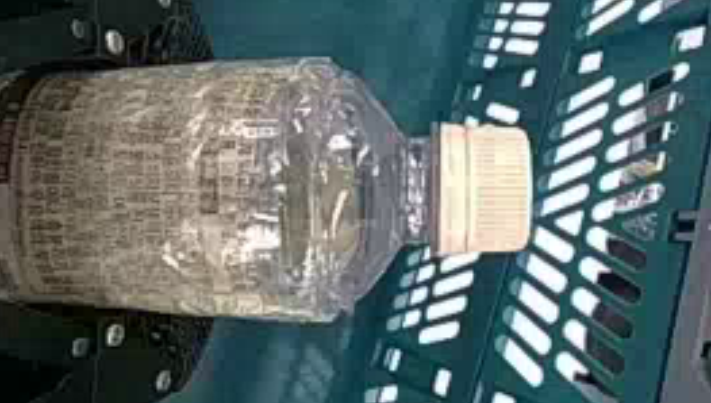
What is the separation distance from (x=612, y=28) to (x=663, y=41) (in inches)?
1.26

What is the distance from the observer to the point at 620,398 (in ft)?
0.663

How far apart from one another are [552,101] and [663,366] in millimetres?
151

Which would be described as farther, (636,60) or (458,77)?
(458,77)

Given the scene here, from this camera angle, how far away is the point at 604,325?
219 mm

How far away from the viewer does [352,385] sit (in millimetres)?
366

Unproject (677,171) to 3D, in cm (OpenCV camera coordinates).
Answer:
(12.3, -1.1, 21.1)

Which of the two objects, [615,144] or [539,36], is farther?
[539,36]

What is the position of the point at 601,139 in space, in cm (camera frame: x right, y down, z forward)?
(11.2, -2.8, 25.4)

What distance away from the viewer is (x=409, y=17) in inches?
15.18

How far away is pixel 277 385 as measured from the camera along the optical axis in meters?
0.353

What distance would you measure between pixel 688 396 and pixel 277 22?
28.4 centimetres

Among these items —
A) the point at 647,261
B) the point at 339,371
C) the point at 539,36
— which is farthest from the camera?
the point at 339,371

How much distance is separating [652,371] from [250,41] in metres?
0.267

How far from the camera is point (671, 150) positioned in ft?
0.709

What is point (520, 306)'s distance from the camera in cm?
26.5

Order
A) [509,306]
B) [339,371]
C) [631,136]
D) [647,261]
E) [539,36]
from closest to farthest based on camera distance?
1. [647,261]
2. [631,136]
3. [509,306]
4. [539,36]
5. [339,371]

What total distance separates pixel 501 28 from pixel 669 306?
22.6 cm

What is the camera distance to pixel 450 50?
1.303 ft

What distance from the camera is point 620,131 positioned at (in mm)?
246

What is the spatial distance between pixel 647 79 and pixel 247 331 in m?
0.248

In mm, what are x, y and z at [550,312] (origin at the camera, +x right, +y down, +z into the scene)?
(85, 48, 247)
